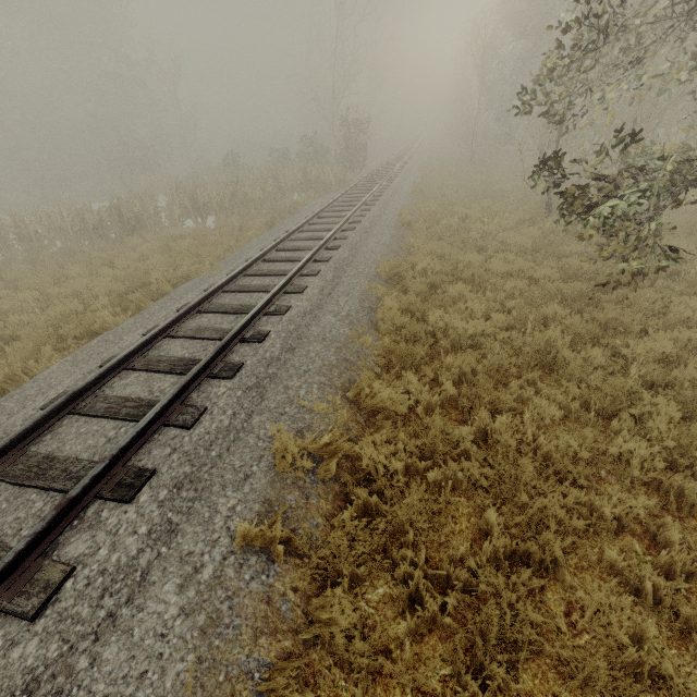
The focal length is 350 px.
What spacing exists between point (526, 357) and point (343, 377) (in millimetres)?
2940

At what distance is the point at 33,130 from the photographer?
2722cm

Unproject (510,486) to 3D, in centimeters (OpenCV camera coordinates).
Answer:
(177, 151, 381)

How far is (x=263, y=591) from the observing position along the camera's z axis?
3045 mm

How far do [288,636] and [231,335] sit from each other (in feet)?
14.0

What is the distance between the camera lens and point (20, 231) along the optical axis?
46.6ft

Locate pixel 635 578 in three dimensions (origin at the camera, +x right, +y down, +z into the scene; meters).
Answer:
(2.56, 2.06, 3.11)

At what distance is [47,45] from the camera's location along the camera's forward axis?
85.3 feet

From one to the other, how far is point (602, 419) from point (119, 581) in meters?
5.93

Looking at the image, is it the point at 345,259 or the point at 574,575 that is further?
the point at 345,259

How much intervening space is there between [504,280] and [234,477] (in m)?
7.41

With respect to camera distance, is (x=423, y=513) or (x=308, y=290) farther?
(x=308, y=290)

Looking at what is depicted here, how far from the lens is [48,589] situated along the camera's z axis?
9.51ft

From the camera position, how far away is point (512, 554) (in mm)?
3383

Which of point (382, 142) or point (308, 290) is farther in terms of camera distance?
point (382, 142)

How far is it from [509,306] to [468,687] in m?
6.38

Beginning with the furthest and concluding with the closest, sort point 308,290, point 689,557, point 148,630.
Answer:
1. point 308,290
2. point 689,557
3. point 148,630

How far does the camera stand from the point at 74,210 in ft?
56.0

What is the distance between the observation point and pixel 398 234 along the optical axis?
39.3ft

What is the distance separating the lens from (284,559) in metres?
3.29

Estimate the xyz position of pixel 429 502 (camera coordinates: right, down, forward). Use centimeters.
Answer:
(82, 156, 352)

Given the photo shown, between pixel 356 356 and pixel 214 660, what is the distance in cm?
420

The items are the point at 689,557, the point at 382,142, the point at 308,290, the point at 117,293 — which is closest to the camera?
the point at 689,557
